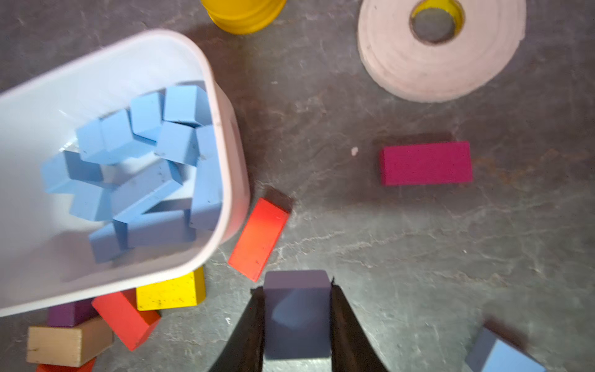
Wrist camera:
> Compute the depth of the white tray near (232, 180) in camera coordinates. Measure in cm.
~13.3 cm
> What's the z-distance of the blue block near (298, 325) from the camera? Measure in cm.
~8.6 cm
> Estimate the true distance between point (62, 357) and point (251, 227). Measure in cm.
~19.8 cm
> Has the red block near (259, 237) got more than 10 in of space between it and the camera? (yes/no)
no
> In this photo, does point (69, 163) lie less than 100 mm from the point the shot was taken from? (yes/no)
no
